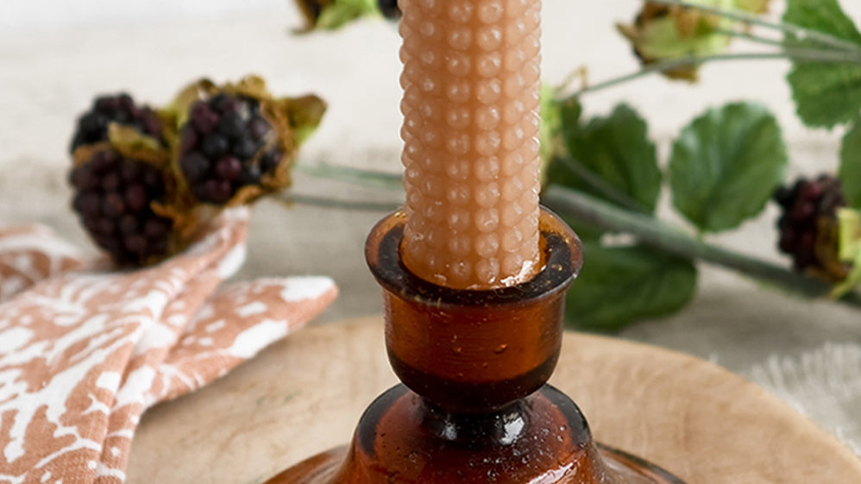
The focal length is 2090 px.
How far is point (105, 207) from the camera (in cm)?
43.0
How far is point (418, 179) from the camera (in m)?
0.294
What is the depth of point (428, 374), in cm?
30.6
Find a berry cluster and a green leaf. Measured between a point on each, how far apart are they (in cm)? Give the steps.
Berry cluster: pixel (181, 162), depth: about 41.5 cm
Green leaf: pixel (827, 78), depth: about 41.4 cm
Gap across the image: about 13.0 cm
Depth gap = 41.5 - 41.4 = 0.1 cm
Total distance = sqrt(gap across the image^2 + depth gap^2) = sqrt(13.0^2 + 0.1^2) = 13.0 cm
